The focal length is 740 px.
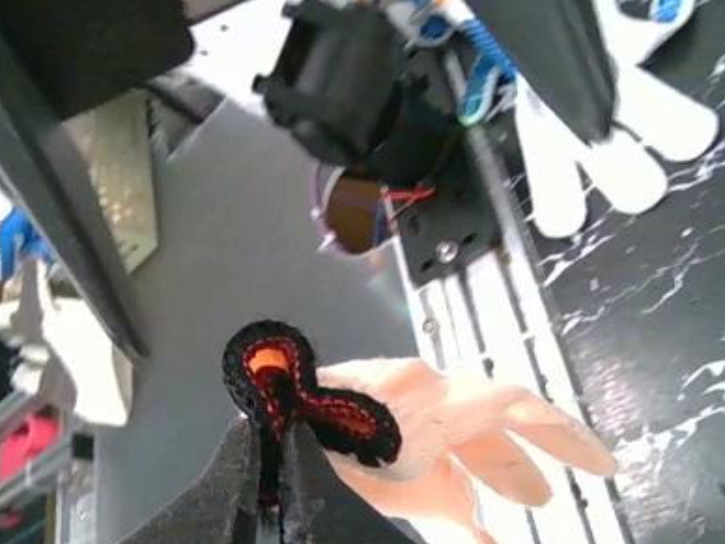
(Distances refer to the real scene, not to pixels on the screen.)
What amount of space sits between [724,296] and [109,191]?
0.59m

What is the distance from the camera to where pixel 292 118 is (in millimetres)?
448

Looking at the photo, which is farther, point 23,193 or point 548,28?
point 548,28

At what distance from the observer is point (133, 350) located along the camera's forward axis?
0.13 metres

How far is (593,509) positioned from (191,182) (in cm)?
54.2

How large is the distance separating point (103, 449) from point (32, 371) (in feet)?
0.50

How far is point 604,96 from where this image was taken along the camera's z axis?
13.9cm

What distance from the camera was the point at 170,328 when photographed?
0.71 meters

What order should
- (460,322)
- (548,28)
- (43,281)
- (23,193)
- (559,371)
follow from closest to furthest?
(23,193) < (548,28) < (559,371) < (460,322) < (43,281)

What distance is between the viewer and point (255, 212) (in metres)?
0.68

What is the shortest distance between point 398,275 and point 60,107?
37.6cm

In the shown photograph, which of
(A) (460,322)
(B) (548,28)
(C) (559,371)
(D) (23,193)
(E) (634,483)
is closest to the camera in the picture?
(D) (23,193)

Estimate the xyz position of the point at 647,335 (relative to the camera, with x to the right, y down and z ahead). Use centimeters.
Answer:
(15.0, 3.4, 40.1)

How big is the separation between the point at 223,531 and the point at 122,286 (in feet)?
0.22

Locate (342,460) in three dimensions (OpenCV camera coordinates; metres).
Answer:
(-0.004, 0.037, 0.141)

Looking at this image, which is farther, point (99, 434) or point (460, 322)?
point (99, 434)

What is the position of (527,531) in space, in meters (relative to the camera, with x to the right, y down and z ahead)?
(0.091, 0.144, 0.405)

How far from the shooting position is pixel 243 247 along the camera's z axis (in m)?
0.67

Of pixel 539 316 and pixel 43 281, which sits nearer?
pixel 539 316

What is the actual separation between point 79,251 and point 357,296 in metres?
0.43

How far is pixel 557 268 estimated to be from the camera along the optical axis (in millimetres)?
451

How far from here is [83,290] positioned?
0.13 m

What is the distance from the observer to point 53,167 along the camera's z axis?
0.13m
